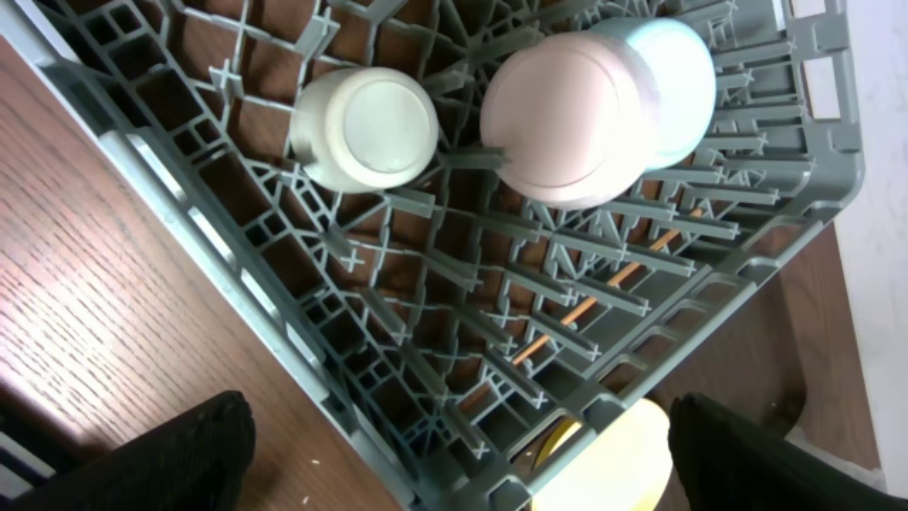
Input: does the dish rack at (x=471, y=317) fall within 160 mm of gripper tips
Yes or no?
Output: No
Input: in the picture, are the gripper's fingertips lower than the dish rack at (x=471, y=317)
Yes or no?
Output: Yes
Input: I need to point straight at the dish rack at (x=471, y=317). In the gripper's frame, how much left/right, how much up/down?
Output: 12 mm right and 130 mm down
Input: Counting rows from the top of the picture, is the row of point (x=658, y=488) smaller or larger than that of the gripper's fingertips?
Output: Larger
